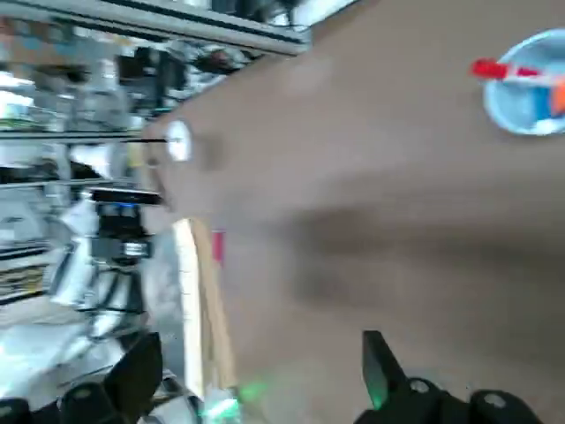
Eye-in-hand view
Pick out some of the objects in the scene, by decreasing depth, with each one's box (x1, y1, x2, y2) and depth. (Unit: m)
1. white round disc: [165, 121, 192, 162], 1.134 m
2. light blue bowl: [484, 28, 565, 136], 0.357 m
3. wooden board: [145, 219, 237, 398], 0.348 m
4. blue object: [531, 87, 554, 120], 0.344 m
5. red and white marker: [471, 59, 565, 87], 0.322 m

